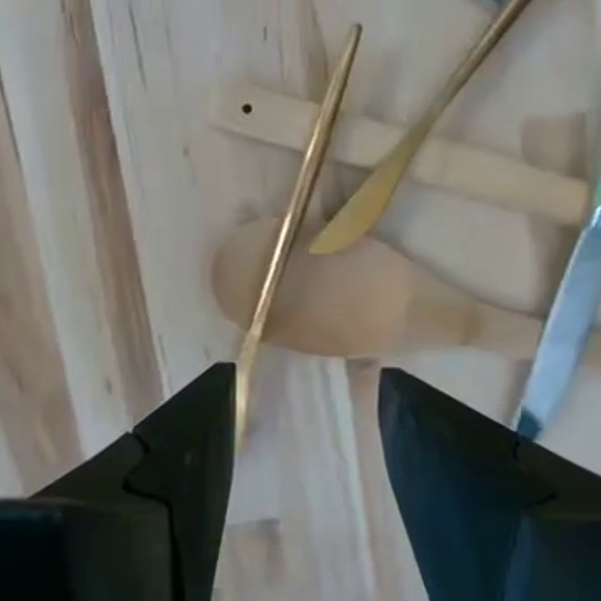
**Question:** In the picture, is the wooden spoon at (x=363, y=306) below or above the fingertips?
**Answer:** above

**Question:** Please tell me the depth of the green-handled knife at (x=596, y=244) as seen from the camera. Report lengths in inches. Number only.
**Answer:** 9.6

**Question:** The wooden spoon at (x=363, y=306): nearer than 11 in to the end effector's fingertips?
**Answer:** yes

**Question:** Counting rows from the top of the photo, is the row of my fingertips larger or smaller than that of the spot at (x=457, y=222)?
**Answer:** larger

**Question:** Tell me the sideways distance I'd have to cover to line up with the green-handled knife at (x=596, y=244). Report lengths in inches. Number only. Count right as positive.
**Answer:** 5.6

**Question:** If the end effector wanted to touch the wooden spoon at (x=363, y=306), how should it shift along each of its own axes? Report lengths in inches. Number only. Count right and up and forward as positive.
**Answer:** 1.5, -1.2, 5.4

